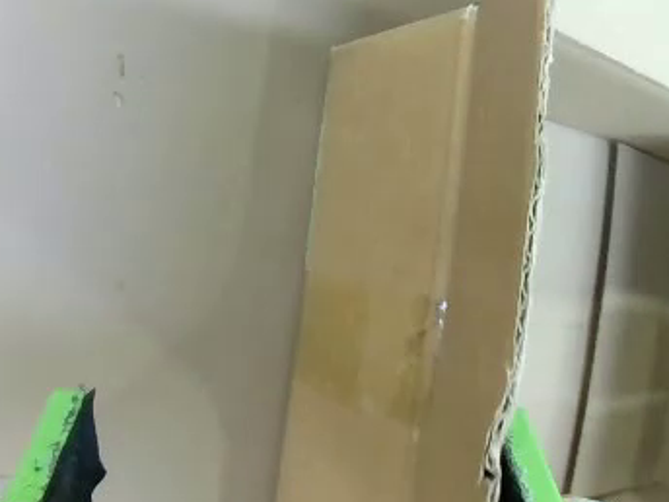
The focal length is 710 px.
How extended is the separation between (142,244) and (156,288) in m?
0.020

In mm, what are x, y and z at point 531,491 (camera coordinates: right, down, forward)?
(34, 41, 113)

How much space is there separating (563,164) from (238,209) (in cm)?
21.7

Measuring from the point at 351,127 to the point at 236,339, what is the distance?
109mm

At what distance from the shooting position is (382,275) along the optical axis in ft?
0.918

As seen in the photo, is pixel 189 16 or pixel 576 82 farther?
pixel 576 82

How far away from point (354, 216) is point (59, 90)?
0.445 feet

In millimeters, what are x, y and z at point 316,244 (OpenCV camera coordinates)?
(-8, -3, 329)

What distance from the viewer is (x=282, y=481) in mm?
331

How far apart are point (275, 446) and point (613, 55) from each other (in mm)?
240

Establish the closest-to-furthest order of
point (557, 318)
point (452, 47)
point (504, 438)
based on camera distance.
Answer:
1. point (504, 438)
2. point (452, 47)
3. point (557, 318)

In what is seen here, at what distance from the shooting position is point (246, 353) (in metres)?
0.321

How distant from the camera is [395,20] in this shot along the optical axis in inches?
14.00

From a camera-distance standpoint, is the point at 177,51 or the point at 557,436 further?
the point at 557,436

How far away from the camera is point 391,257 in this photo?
10.86 inches

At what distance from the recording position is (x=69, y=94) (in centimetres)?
27.0

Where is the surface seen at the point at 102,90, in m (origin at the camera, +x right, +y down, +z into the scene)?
(-0.096, -0.067, 0.277)

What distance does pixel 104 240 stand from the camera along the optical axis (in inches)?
11.11

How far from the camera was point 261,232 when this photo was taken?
322 mm

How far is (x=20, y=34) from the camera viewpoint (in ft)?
0.842

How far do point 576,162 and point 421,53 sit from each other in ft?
0.653

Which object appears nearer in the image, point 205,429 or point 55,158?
point 55,158

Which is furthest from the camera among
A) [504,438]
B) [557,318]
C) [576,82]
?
[557,318]
